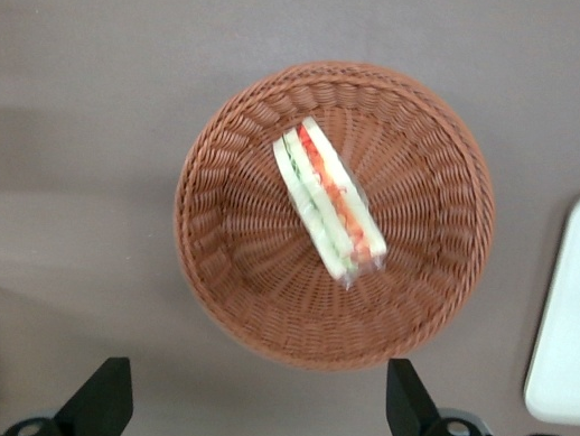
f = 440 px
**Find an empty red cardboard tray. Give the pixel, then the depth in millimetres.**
Empty red cardboard tray not visible.

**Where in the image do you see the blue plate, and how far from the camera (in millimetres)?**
No blue plate visible.

